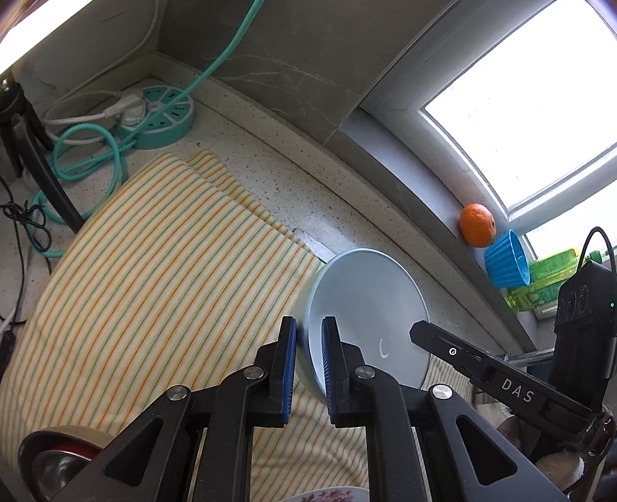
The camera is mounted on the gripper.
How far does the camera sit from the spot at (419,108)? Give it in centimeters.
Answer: About 34.2cm
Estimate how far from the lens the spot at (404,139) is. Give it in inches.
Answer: About 15.0in
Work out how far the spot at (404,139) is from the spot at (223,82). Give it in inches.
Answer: About 12.2in
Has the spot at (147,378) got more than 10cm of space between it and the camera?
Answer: Yes
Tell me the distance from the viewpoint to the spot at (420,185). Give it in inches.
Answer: About 14.0in
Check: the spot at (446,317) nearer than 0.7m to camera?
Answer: Yes
